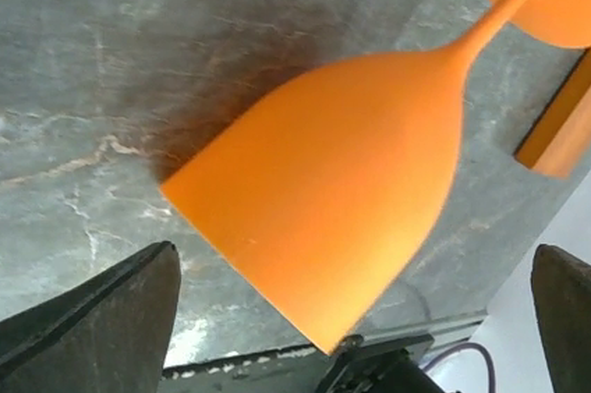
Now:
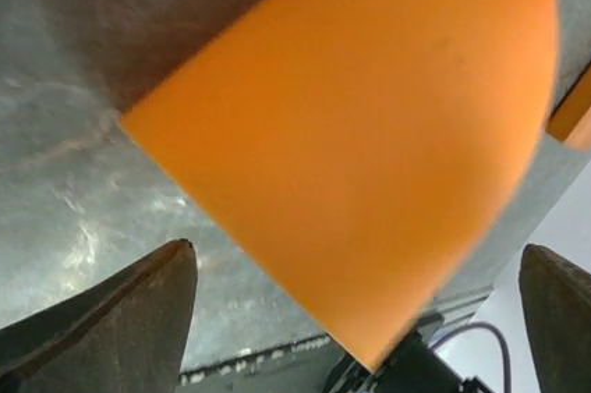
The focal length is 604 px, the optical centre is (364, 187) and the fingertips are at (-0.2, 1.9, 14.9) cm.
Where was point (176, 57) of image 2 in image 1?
[159, 97]
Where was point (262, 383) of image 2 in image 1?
[251, 388]
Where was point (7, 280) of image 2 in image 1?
[26, 270]
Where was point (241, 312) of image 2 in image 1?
[226, 315]
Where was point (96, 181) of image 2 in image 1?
[97, 192]
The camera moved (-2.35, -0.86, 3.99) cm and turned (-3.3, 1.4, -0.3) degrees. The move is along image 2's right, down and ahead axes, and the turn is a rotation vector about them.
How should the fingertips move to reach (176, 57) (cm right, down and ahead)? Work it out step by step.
Same point in image 1: (159, 97)
Lens distortion: small
Corrected for the turn = (159, 97) rotated by (3.3, -1.4, 0.3) degrees = (141, 59)
Disparity in x = 141 - 176 = -35 px
Pixels from centre = 141 - 364 = -223 px
Depth = (focal length × move right - pixels from centre × move ahead) / disparity = (604 × (-2.35) - (-223) × 3.99) / (-35) = (-1419.4 - (-889.77)) / (-35) = -529.63 / (-35) = 15.1 cm
Right of the camera = (x - centre x) × depth / focal length = (176 - 364) × 15.1 / 604 = -4.7 cm
Down from the camera = (y - centre y) × depth / focal length = (57 - 187) × 15.1 / 604 = -3.2 cm
Offset = (right, down, depth) - fingertips = (-4.7, -3.2, 15.1) - (-0.2, 1.9, 14.9) = (-4.5, -5.1, 0.2) cm
Would closing now pinch that exact spot? no
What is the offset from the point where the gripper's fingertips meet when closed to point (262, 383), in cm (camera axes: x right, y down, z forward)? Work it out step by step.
Same point in image 1: (251, 388)
Lens distortion: small
Corrected for the turn = (251, 388) rotated by (3.3, -1.4, 0.3) degrees = (237, 350)
Disparity in y = 350 - 383 = -33 px
Pixels from centre = 350 - 187 = 163 px
Depth = (focal length × move down - pixels from centre × move ahead) / disparity = (604 × (-0.86) - 163 × 3.99) / (-33) = (-519.44 - 650.37) / (-33) = -1169.81 / (-33) = 35.4 cm
Right of the camera = (x - centre x) × depth / focal length = (262 - 364) × 35.4 / 604 = -6.0 cm
Down from the camera = (y - centre y) × depth / focal length = (383 - 187) × 35.4 / 604 = 11.5 cm
Offset = (right, down, depth) - fingertips = (-6.0, 11.5, 35.4) - (-0.2, 1.9, 14.9) = (-5.8, 9.6, 20.5) cm
Would closing now pinch that exact spot? no
